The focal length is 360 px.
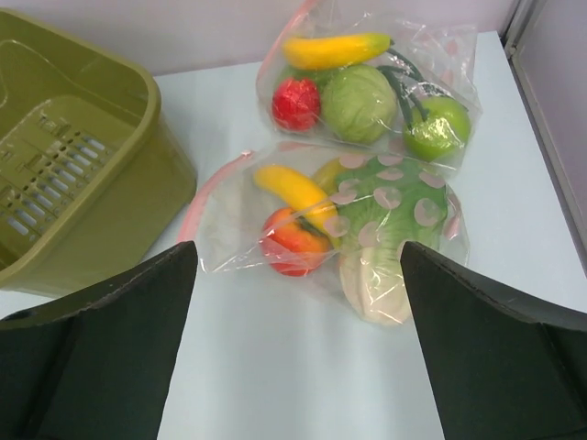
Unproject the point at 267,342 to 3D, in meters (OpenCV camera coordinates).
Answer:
(-0.051, 0.131, 0.431)

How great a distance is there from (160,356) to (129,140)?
27.4cm

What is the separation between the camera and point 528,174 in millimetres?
496

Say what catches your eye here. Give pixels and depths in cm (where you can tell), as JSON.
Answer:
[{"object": "pink zip strip", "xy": [191, 218]}, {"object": "pale cabbage", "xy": [371, 284], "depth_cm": 35.7}, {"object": "olive bin", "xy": [83, 183]}, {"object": "zip-top bag", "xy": [367, 220], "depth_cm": 36.5}, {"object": "banana", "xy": [292, 191], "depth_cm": 40.6}, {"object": "red fruit", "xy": [292, 243], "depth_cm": 39.4}]

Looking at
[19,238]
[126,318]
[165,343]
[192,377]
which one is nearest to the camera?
[126,318]

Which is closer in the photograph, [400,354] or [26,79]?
[400,354]

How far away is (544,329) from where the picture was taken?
0.229 ft

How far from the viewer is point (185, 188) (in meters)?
0.450

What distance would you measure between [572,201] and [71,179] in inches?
26.48

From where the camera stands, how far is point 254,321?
44.5 cm

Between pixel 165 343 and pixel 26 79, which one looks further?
pixel 26 79

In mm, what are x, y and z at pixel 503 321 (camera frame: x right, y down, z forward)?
(42, 20, 82)

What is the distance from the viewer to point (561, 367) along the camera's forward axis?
66mm

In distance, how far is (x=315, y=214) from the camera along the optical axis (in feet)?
1.254

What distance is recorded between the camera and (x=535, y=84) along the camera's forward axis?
53.7 centimetres

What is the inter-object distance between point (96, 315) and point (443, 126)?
44.1 cm

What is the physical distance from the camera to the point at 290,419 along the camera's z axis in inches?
15.39

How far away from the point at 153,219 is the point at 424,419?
0.352 meters
